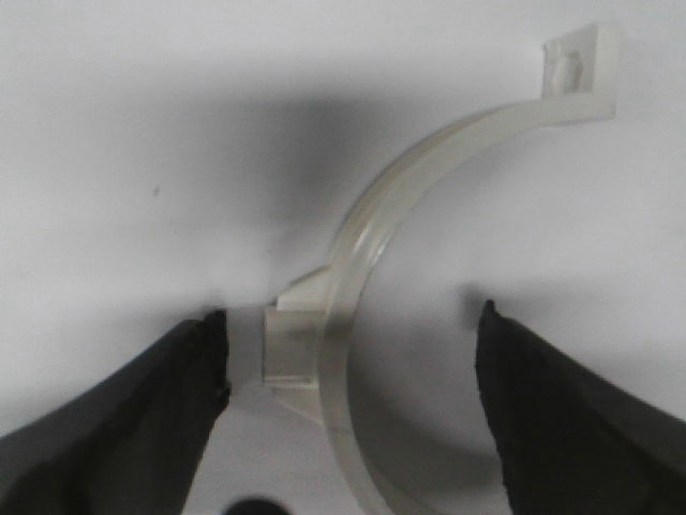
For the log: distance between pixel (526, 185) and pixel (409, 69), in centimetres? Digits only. 4
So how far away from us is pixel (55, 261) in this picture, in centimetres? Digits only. 12
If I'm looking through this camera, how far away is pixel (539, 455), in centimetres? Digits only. 9
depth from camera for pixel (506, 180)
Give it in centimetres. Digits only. 13
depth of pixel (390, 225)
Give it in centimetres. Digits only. 11
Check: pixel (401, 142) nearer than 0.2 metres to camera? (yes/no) Yes.
